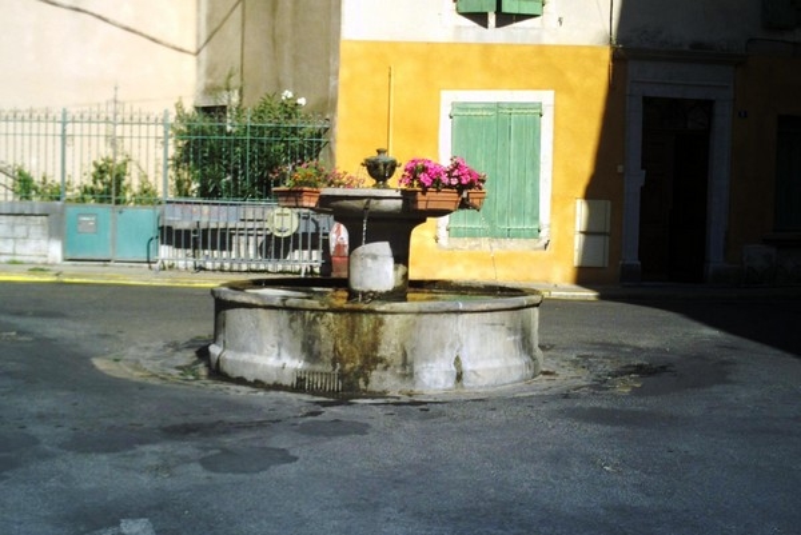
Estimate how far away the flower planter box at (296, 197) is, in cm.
900.4
